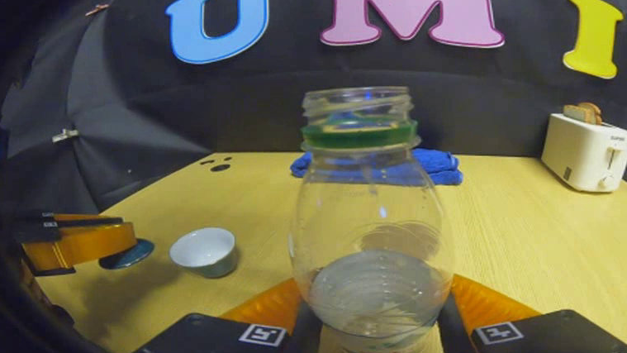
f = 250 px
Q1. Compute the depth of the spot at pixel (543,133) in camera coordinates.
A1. ~41.8 centimetres

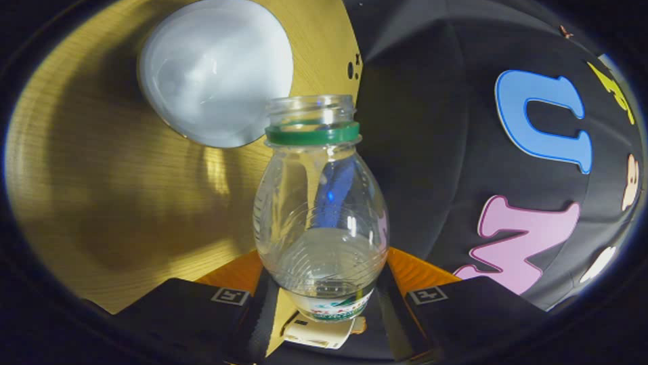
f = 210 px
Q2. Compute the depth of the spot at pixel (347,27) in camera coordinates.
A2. ~32.9 centimetres

